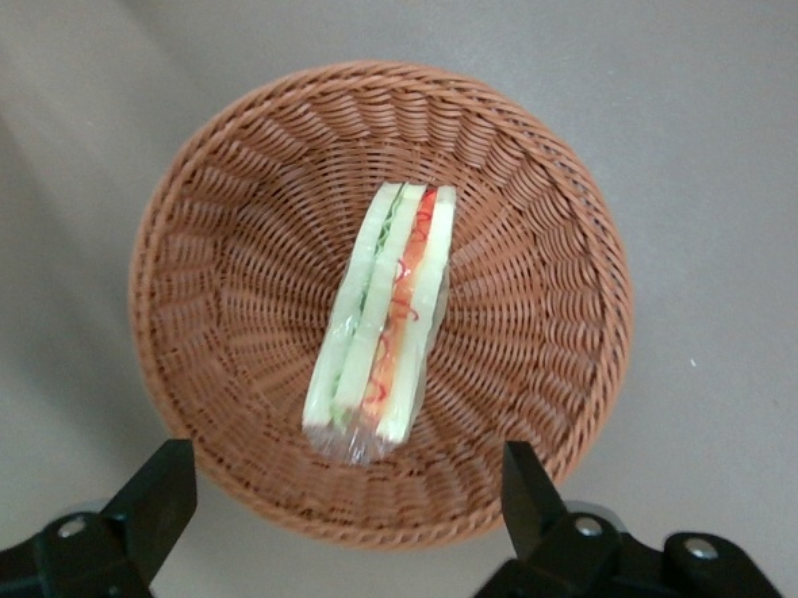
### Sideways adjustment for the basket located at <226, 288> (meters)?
left: 0.098 meters

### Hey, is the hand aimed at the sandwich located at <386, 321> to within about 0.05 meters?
yes

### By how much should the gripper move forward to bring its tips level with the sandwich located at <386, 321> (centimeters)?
9.7 centimeters

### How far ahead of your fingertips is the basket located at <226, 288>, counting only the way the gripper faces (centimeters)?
19.4 centimeters

